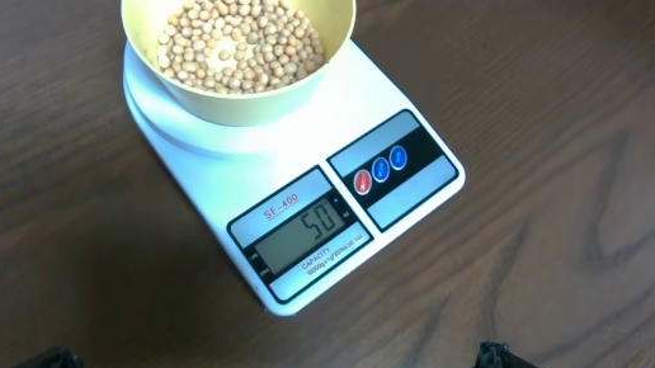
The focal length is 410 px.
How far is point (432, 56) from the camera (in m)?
0.308
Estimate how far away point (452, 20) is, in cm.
32.2
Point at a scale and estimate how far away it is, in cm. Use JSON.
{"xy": [310, 185], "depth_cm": 24.5}
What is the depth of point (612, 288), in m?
0.252
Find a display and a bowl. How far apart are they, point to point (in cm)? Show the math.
Display: at (316, 223), depth ≈ 23.9 cm
Bowl: at (225, 108), depth ≈ 21.3 cm
Difference across the image ≈ 7.7 cm
Depth difference = 23.9 - 21.3 = 2.6 cm
Straight-line distance = √(difference across the image² + depth difference²) = √(7.7² + 2.6²) = 8.1 cm
